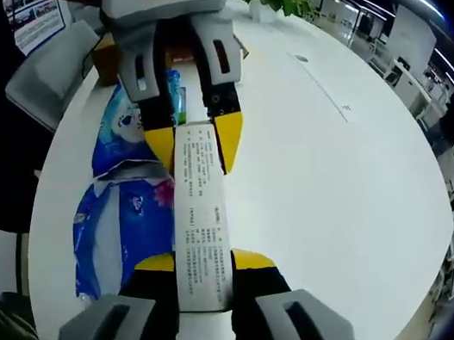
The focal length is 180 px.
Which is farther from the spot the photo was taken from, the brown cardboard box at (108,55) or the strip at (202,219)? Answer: brown cardboard box
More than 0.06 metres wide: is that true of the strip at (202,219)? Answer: Nope
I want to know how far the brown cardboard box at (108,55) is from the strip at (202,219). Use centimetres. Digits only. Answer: 34.4
